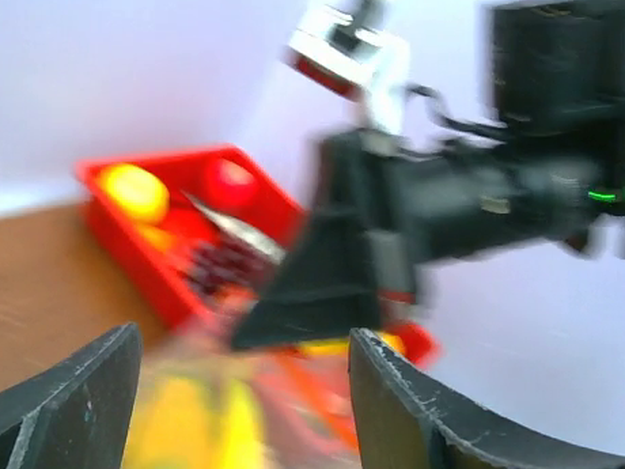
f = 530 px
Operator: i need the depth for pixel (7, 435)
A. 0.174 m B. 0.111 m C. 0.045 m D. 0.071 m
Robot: D. 0.071 m
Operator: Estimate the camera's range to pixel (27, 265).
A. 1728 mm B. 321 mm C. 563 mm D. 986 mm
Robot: C. 563 mm
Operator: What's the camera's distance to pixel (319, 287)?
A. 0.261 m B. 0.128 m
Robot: A. 0.261 m
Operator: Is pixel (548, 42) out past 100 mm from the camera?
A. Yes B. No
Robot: A. Yes
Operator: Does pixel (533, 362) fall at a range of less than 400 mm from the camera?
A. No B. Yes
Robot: A. No
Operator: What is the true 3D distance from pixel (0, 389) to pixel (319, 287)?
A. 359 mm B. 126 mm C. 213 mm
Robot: A. 359 mm
